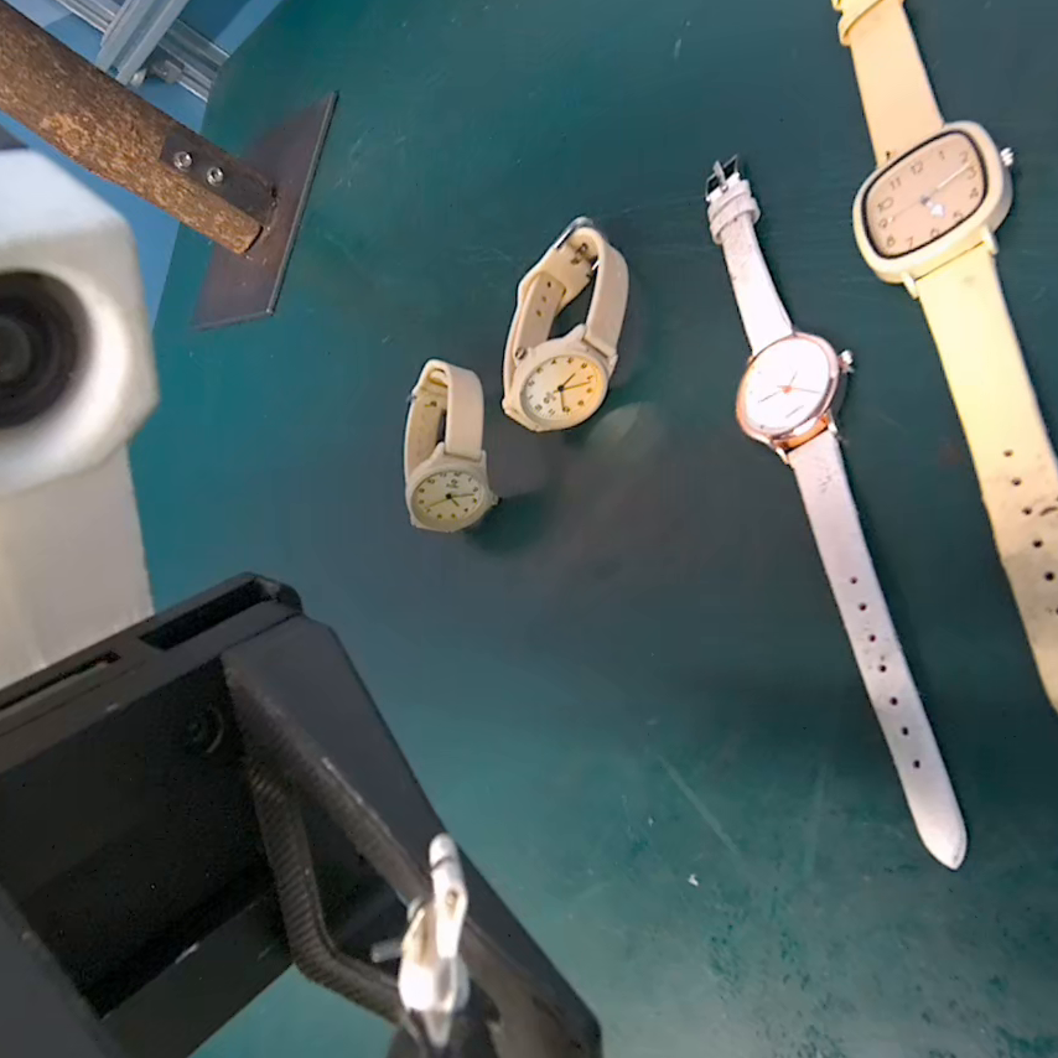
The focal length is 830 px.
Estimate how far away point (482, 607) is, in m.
0.32
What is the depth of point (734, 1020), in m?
0.21
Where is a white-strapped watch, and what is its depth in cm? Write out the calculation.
Position in the image: (559, 371)
Opposite edges: (545, 431), (588, 220)
Size in pixels = sqrt((588 - 545)^2 + (431 - 220)^2) = 215 px
True size: about 7.4 cm
Depth = focal length * true size / size in pixels = 830 * 7.4 / 215 = 28.6 cm
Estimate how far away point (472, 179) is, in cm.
40.3
